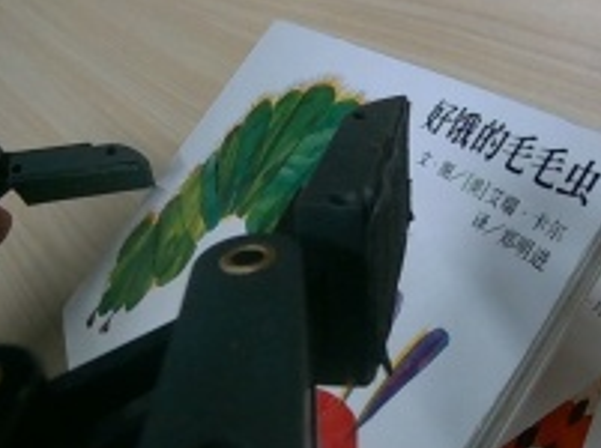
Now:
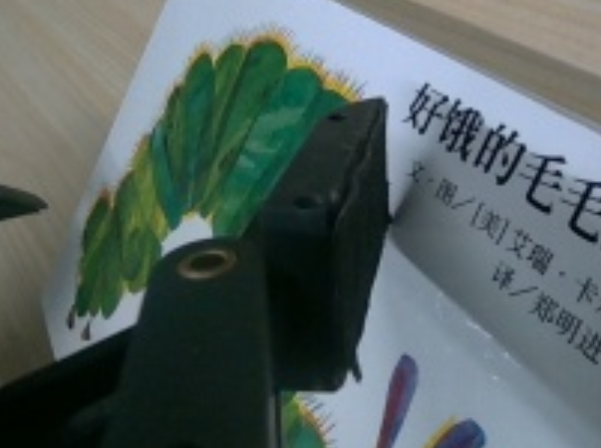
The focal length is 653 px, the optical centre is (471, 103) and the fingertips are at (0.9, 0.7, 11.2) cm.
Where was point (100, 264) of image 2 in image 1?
[131, 270]
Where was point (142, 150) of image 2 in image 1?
[193, 177]
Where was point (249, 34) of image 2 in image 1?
[307, 82]
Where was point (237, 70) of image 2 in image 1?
[292, 108]
